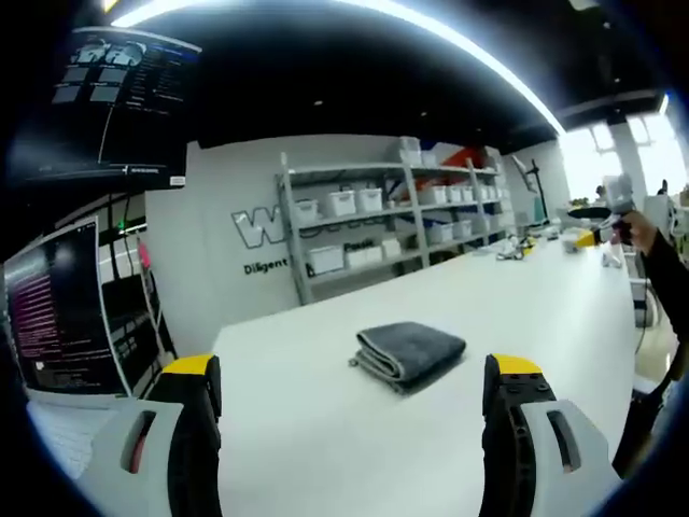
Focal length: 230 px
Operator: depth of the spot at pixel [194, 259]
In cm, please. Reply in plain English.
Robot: The range from the camera to the spot at pixel [194, 259] is 217.9 cm.
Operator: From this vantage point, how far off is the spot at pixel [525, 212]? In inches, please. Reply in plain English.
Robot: In camera coordinates, the spot at pixel [525, 212] has a depth of 171.2 in.
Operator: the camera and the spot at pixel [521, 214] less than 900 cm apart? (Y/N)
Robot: Y
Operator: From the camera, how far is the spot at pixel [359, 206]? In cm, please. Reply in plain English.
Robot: The distance from the camera to the spot at pixel [359, 206] is 243.8 cm.
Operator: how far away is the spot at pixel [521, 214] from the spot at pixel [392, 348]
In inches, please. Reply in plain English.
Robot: The estimated distance from the spot at pixel [521, 214] to the spot at pixel [392, 348] is 236.7 in.
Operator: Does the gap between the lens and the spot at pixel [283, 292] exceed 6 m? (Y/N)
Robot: N
